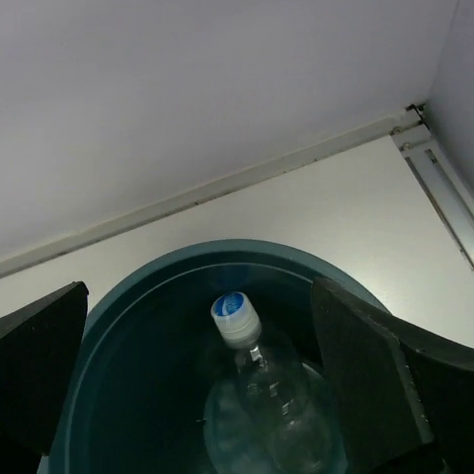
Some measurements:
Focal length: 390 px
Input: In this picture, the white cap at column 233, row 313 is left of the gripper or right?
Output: Right.
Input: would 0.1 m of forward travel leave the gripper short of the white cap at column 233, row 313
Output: No.
